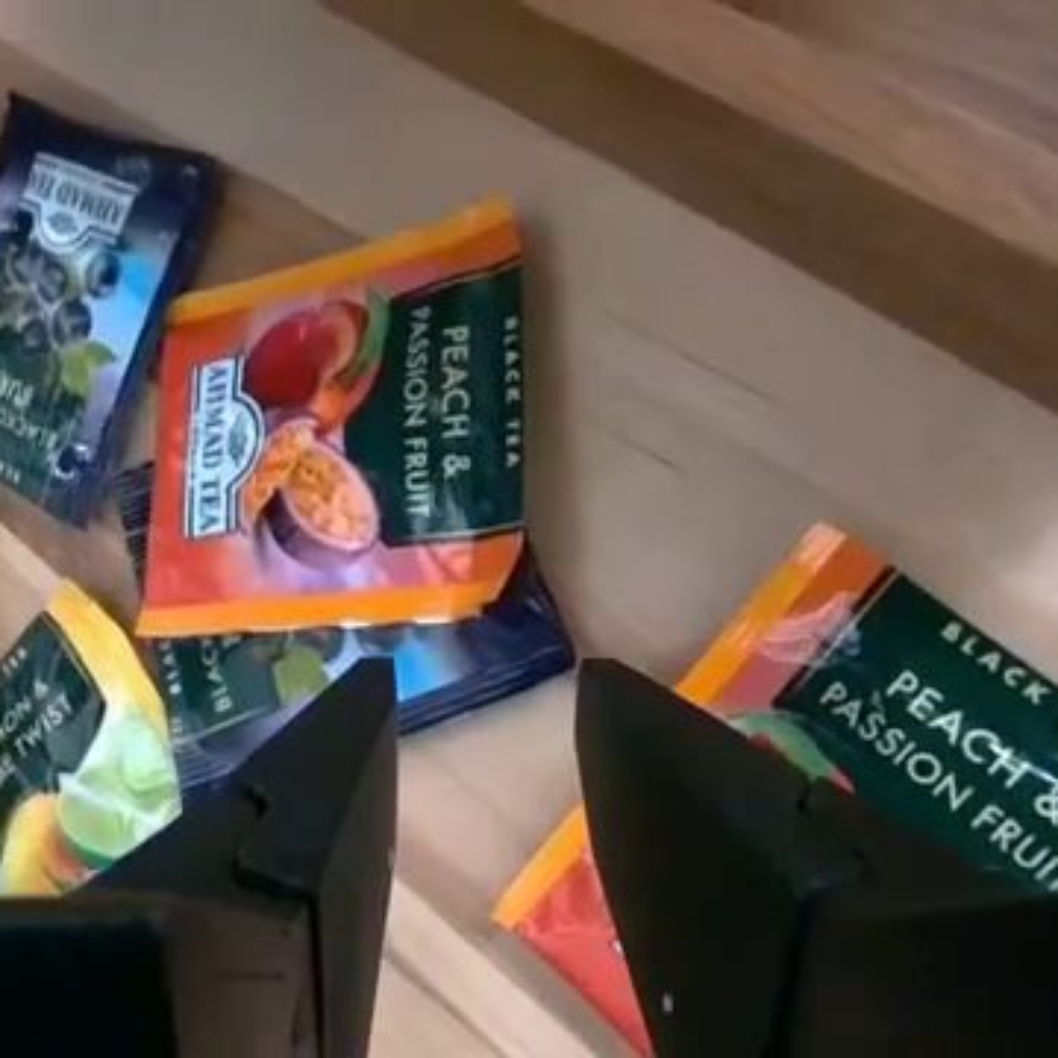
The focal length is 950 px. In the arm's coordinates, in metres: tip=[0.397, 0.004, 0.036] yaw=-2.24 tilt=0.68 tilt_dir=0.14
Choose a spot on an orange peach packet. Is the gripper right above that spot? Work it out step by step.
Orange peach packet: pixel (333, 412)
Going straight down, the gripper lands at: (615, 676)
Offset right in the picture ≈ -0.043 m
Offset up in the picture ≈ 0.044 m
Picture right, in the arm's axes = (cos(yaw), sin(yaw)) = (cos(-2.24), sin(-2.24)) = (-0.620, -0.784)
Picture up, in the arm's axes = (-sin(yaw), cos(yaw)) = (0.784, -0.620)
Move = offset right * picture right + offset up * picture up = -0.043 * (-0.620, -0.784) + 0.044 * (0.784, -0.620) = (0.061, 0.006) m
New position = tip + move = (0.397, 0.004) + (0.061, 0.006) = (0.458, 0.010) m
Length of the move = sqrt(0.061^2 + 0.006^2) = 0.061 m
Lined up (within 0.02 m)? 0.061 >= 0.02, so no
